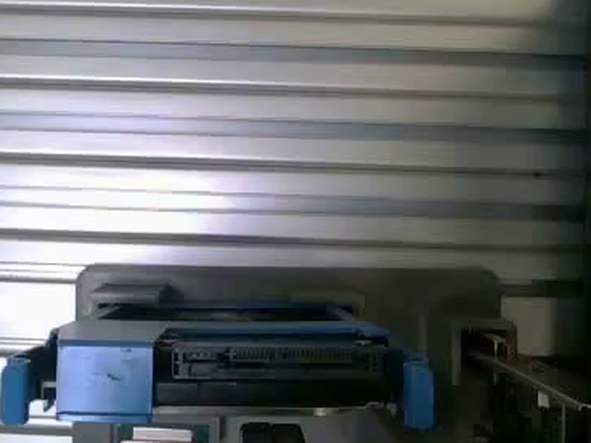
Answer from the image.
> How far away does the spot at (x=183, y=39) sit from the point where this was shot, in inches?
Depth: 12.9 inches.
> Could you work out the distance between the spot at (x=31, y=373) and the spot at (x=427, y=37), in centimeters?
They're about 26.3 centimeters apart.
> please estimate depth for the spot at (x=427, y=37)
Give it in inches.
It's about 13.3 inches away.
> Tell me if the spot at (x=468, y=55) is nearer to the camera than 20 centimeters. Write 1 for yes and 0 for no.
0
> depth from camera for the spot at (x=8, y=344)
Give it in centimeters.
31.8 centimeters, roughly.
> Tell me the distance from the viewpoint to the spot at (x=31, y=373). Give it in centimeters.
16.1 centimeters or so.
